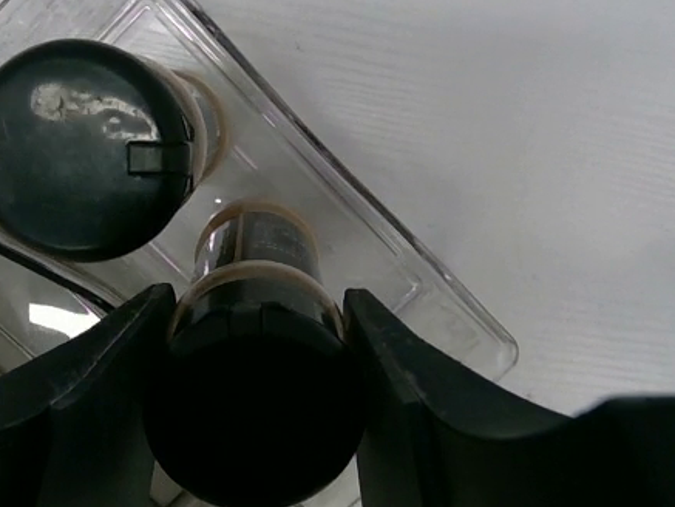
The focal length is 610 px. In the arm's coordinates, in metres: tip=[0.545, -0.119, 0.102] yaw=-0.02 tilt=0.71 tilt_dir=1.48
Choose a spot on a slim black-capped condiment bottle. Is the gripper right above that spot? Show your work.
Slim black-capped condiment bottle: at (254, 399)
Spot straight below the gripper: (260, 298)
Error right in the picture ≈ -0.003 m
Error up in the picture ≈ -0.004 m
Picture right, in the arm's axes = (cos(yaw), sin(yaw)) = (cos(-0.02), sin(-0.02)) = (1.000, -0.020)
Picture up, in the arm's axes = (-sin(yaw), cos(yaw)) = (0.020, 1.000)
Move = error right · picture right + error up · picture up = -0.003 · (1.000, -0.020) + (-0.004) · (0.020, 1.000) = (-0.003, -0.004) m
Goal = tip + move = (0.545, -0.119) + (-0.003, -0.004) = (0.542, -0.123) m
Distance to move = √((-0.003)² + (-0.004)²) = 0.005 m
Lined up (within 0.02 m)? 0.005 < 0.02, so yes
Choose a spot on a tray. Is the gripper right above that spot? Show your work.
Tray: at (414, 263)
Spot straight below the gripper: (260, 298)
Error right in the picture ≈ 0.059 m
Error up in the picture ≈ -0.008 m, ignoring height (the point only appears above the landing spot because of the viewpoint)
Picture right, in the arm's axes = (cos(yaw), sin(yaw)) = (cos(-0.02), sin(-0.02)) = (1.000, -0.020)
Picture up, in the arm's axes = (-sin(yaw), cos(yaw)) = (0.020, 1.000)
Move = error right · picture right + error up · picture up = 0.059 · (1.000, -0.020) + (-0.008) · (0.020, 1.000) = (0.059, -0.009) m
Goal = tip + move = (0.545, -0.119) + (0.059, -0.009) = (0.604, -0.128) m
Distance to move = √(0.059² + (-0.009)²) = 0.060 m
Lined up (within 0.02 m)? 0.060 ≥ 0.02, so no
